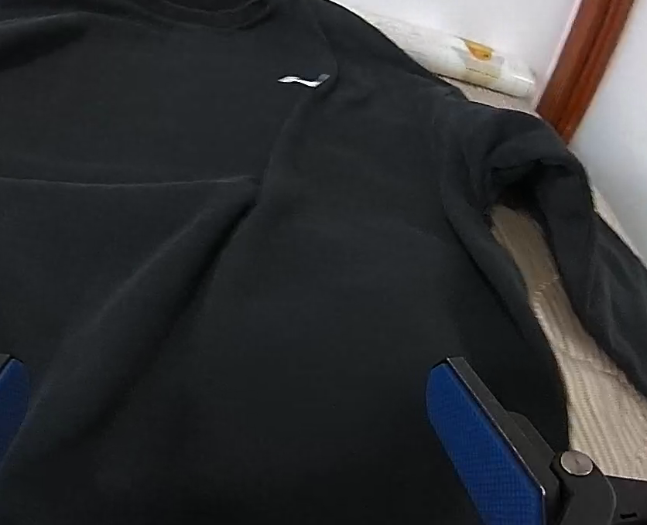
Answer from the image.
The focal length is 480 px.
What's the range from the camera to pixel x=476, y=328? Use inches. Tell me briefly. The z-distance from the camera to pixel x=476, y=328 is 9.6 in.
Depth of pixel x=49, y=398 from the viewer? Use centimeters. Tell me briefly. From the lens, pixel x=49, y=398 is about 15.6 cm away.
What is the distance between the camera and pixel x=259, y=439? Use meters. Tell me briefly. Pixel x=259, y=439 appears at a camera distance of 0.176 m.
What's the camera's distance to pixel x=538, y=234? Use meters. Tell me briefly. From the viewpoint of this photo, pixel x=538, y=234 is 0.374 m away.
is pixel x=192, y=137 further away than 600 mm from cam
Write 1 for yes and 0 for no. 0
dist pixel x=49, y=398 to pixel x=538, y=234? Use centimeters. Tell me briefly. The actual distance between pixel x=49, y=398 and pixel x=538, y=234 is close to 36.3 cm.
